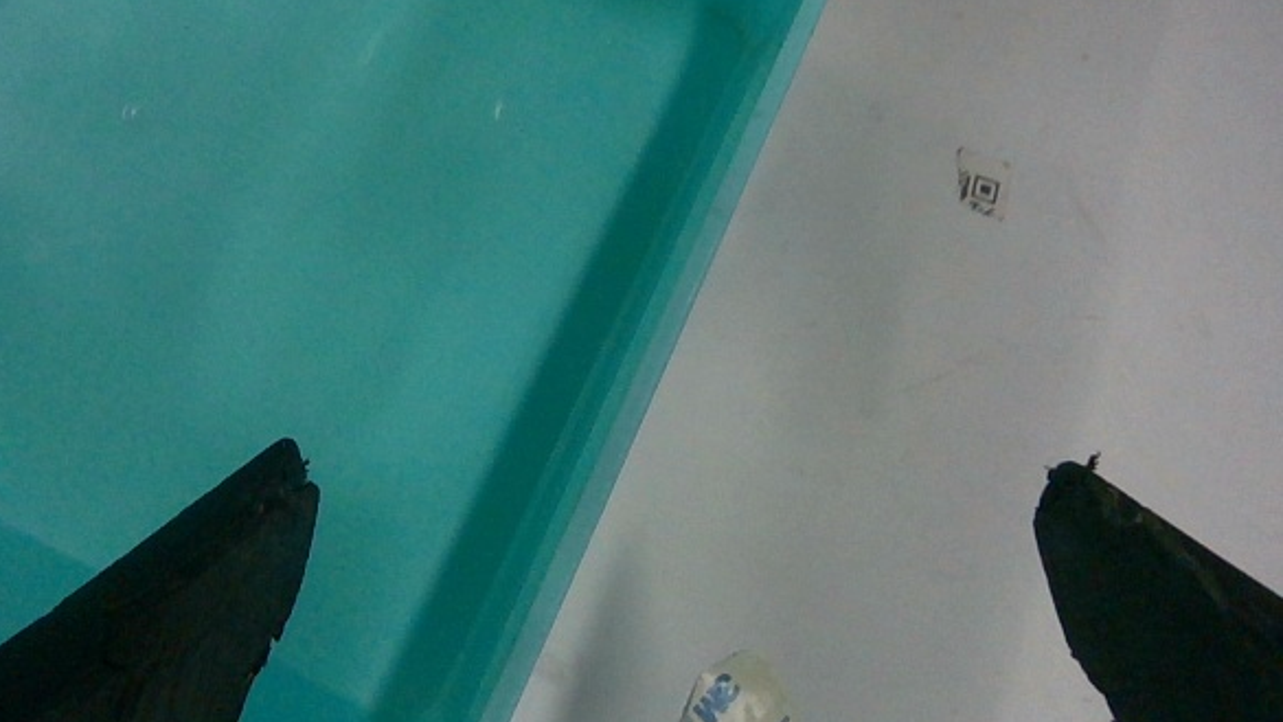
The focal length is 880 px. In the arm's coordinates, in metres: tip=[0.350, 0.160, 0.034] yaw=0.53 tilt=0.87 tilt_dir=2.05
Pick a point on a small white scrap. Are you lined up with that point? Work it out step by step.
Small white scrap: at (735, 714)
Going straight down, the gripper lands at: (603, 532)
Error right in the picture ≈ 0.034 m
Error up in the picture ≈ -0.042 m
Picture right, in the arm's axes = (cos(yaw), sin(yaw)) = (cos(0.53), sin(0.53)) = (0.863, 0.506)
Picture up, in the arm's axes = (-sin(yaw), cos(yaw)) = (-0.506, 0.863)
Move = error right × picture right + error up × picture up = 0.034 × (0.863, 0.506) + (-0.042) × (-0.506, 0.863) = (0.051, -0.019) m
Target = tip + move = (0.350, 0.160) + (0.051, -0.019) = (0.401, 0.141) m
Length of the move = √(0.051² + (-0.019)²) = 0.054 m
Lined up (within 0.02 m)? 0.054 ≥ 0.02, so no
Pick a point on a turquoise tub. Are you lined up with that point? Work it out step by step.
Turquoise tub: at (334, 69)
Going straight down, the gripper lands at: (603, 532)
Error right in the picture ≈ -0.084 m
Error up in the picture ≈ 0.132 m
Picture right, in the arm's axes = (cos(yaw), sin(yaw)) = (cos(0.53), sin(0.53)) = (0.863, 0.506)
Picture up, in the arm's axes = (-sin(yaw), cos(yaw)) = (-0.506, 0.863)
Move = error right × picture right + error up × picture up = -0.084 × (0.863, 0.506) + 0.132 × (-0.506, 0.863) = (-0.139, 0.071) m
Target = tip + move = (0.350, 0.160) + (-0.139, 0.071) = (0.211, 0.231) m
Length of the move = √((-0.139)² + 0.071²) = 0.156 m
Lined up (within 0.02 m)? 0.156 ≥ 0.02, so no
